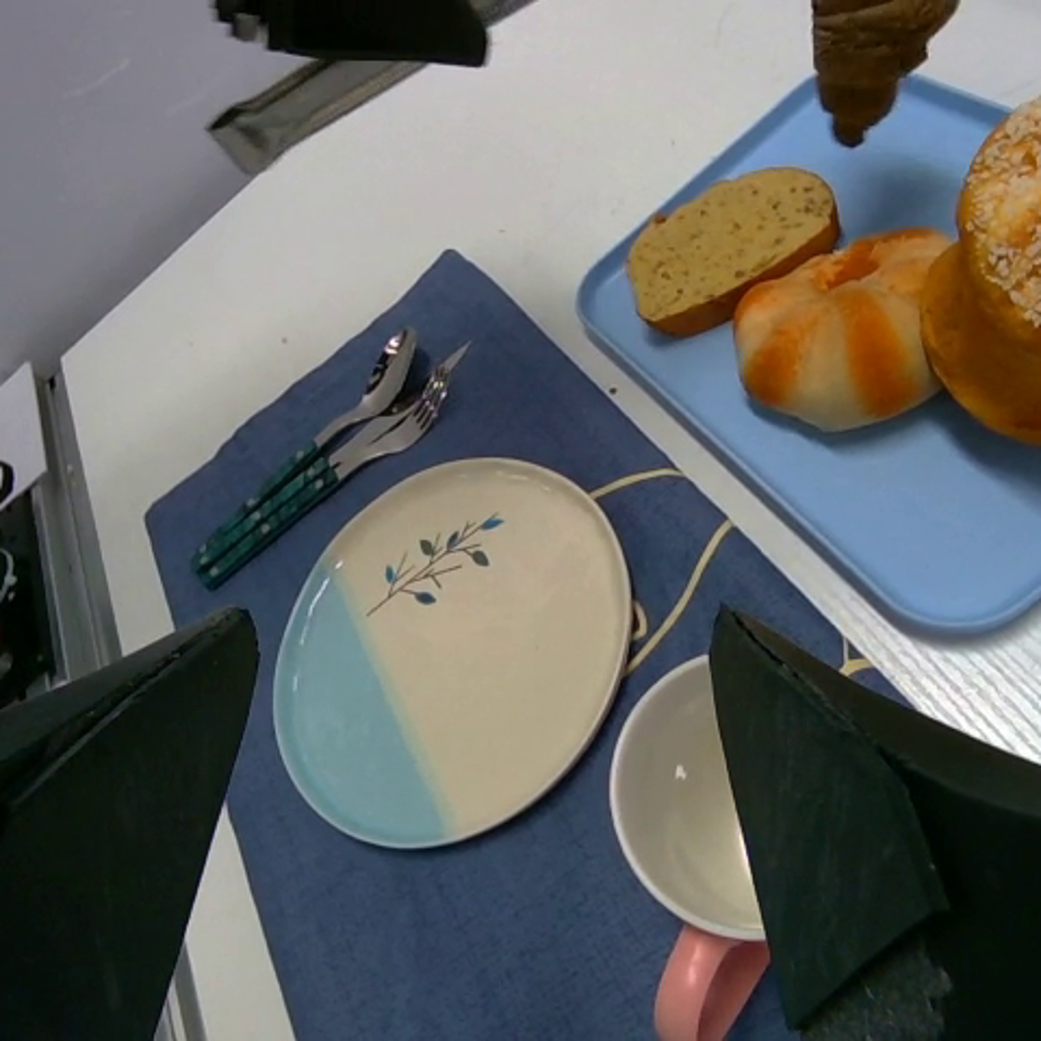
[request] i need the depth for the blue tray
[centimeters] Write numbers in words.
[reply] Thirty-five centimetres.
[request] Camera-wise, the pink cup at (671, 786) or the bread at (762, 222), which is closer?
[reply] The pink cup.
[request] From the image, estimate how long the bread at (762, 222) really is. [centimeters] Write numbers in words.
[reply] Eleven centimetres.
